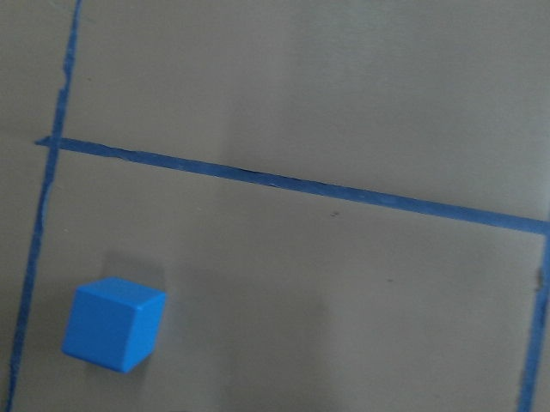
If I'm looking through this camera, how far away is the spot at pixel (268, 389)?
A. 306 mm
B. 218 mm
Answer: A
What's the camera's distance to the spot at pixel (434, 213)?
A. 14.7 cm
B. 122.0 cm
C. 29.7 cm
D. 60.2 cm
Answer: C
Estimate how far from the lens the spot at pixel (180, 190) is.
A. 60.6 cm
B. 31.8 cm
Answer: B
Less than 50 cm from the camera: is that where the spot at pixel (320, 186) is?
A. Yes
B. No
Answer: A
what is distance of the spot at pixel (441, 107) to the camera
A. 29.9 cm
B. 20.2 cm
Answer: A
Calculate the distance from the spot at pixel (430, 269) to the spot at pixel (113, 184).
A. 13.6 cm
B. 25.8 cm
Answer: B
